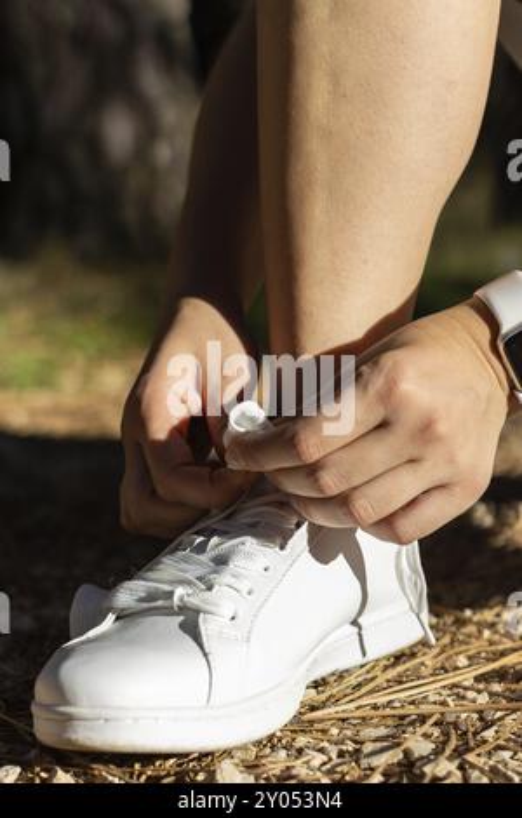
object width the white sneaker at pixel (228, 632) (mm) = 116
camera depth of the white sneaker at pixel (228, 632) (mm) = 1061
